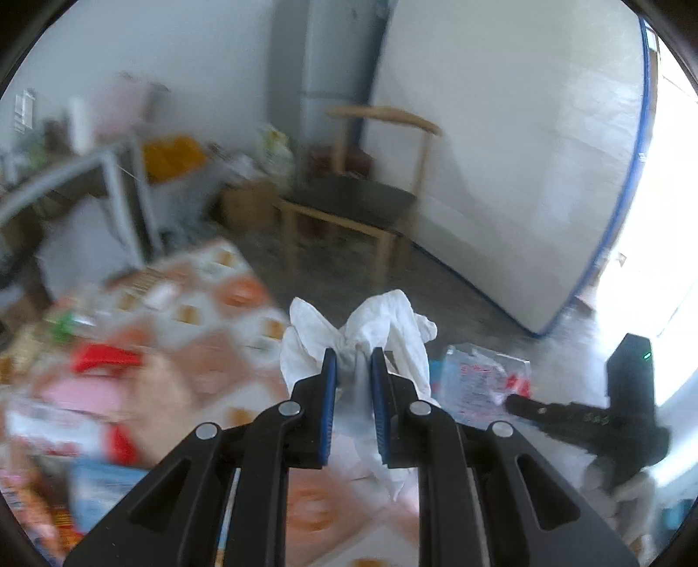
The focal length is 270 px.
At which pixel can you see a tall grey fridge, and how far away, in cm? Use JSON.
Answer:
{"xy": [332, 66], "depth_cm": 117.2}

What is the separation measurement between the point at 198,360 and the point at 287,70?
181.8cm

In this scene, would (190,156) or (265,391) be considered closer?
(265,391)

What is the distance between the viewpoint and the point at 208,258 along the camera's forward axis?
1.453ft

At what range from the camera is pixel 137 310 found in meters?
0.332

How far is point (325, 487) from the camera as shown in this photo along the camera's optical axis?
19.4cm

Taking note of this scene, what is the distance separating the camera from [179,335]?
1.020ft

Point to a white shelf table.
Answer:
[109, 183]

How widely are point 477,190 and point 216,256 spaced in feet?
3.510

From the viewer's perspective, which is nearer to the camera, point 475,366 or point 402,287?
point 475,366

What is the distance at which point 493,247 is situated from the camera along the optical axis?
1055 millimetres

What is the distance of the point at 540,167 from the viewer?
29.78 inches

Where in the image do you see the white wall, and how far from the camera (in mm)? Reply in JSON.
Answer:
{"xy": [502, 153], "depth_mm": 864}

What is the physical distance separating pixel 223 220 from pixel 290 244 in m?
0.649

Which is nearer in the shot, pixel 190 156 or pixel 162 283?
pixel 162 283

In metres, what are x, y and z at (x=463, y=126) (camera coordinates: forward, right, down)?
(0.958, 0.517, -0.753)

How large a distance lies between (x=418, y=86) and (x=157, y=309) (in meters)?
1.455

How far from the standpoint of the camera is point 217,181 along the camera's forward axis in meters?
1.120

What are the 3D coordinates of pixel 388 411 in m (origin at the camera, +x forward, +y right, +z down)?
(0.077, 0.012, 0.037)

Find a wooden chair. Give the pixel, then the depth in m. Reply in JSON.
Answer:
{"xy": [349, 205], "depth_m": 0.810}

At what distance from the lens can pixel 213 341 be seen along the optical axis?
311 mm
